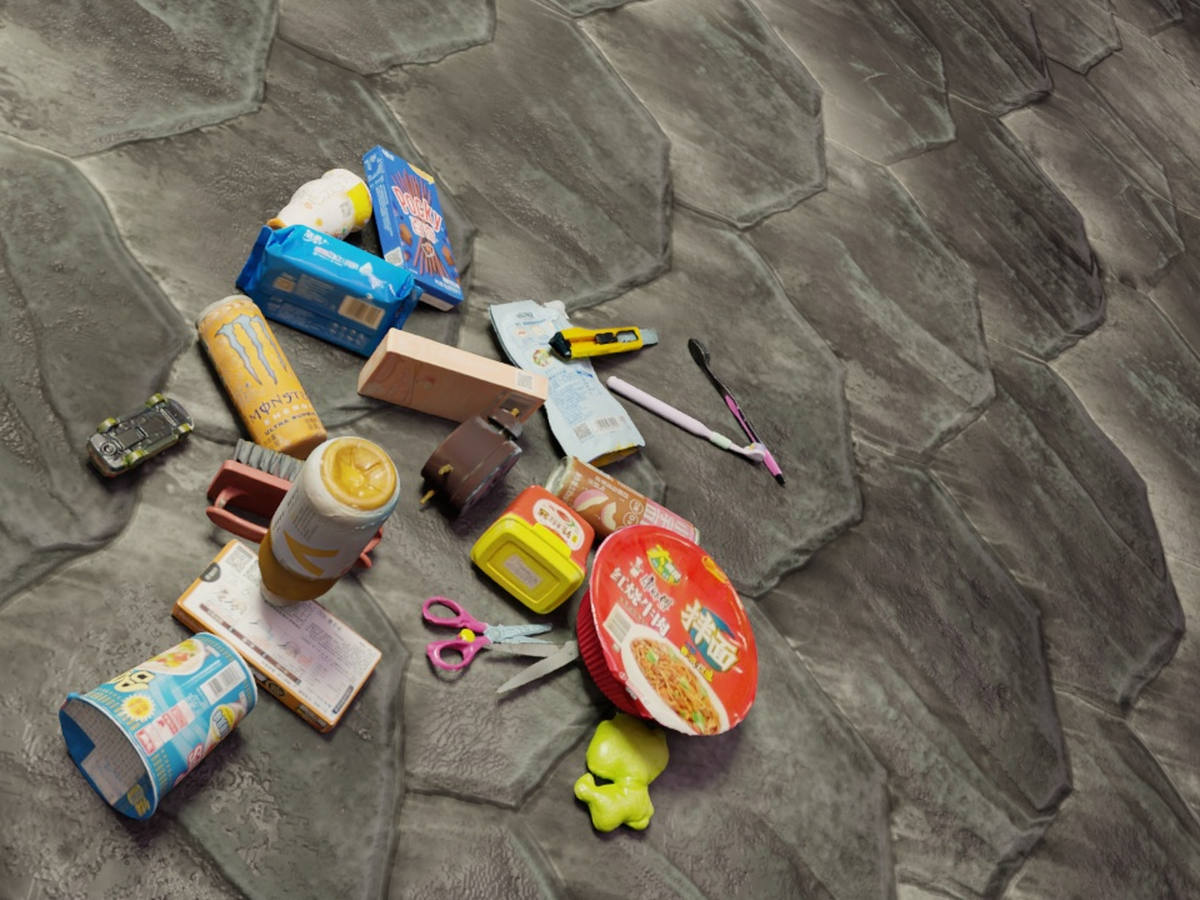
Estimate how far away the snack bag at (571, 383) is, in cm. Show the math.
Edge pixels: (513, 301), (611, 462)
Actual size across the line of sight ~ 18.8 cm
Size in the image = sqrt((611 - 513)**2 + (462 - 301)**2) = 188 px
Focal length ~ 1150 px
Distance from the camera = focal length * actual size / size in the image = 1150 * 18.8 / 188 = 115.0 cm
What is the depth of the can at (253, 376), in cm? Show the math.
Edge pixels: (217, 300), (301, 458)
Actual size across the line of sight ~ 15.3 cm
Size in the image = sqrt((301 - 217)**2 + (458 - 300)**2) = 179 px
Distance from the camera = focal length * actual size / size in the image = 1150 * 15.3 / 179 = 98.3 cm
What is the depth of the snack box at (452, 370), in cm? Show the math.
Edge pixels: (368, 359), (541, 407)
Actual size across the line of sight ~ 16.5 cm
Size in the image = sqrt((541 - 368)**2 + (407 - 359)**2) = 180 px
Distance from the camera = focal length * actual size / size in the image = 1150 * 16.5 / 180 = 105.4 cm
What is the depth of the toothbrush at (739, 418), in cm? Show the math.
Edge pixels: (689, 339), (783, 486)
Actual size across the line of sight ~ 19.0 cm
Size in the image = sqrt((783 - 689)**2 + (486 - 339)**2) = 174 px
Distance from the camera = focal length * actual size / size in the image = 1150 * 19.0 / 174 = 125.6 cm
